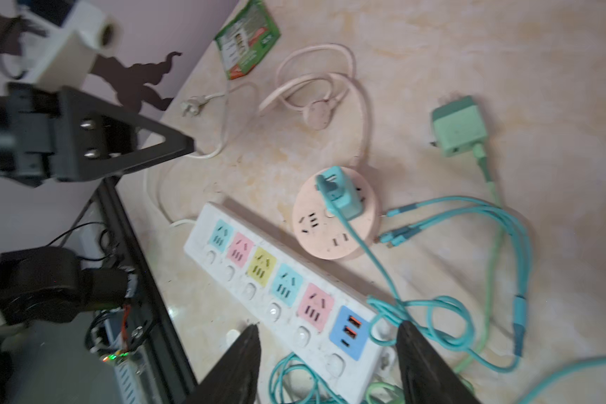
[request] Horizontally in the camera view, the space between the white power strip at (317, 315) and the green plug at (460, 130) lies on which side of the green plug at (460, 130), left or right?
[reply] Left
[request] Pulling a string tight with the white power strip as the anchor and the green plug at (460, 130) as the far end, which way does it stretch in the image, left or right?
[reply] Right
